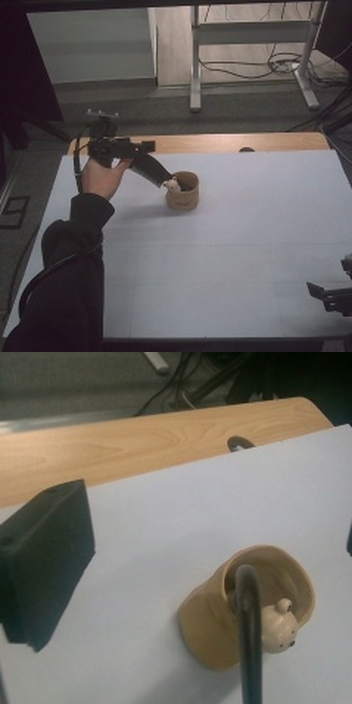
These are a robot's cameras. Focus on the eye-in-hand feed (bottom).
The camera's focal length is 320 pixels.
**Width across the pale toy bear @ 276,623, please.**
2.1 cm.

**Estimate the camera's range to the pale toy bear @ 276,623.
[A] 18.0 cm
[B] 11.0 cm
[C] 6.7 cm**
A

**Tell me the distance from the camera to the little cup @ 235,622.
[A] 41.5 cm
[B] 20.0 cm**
B

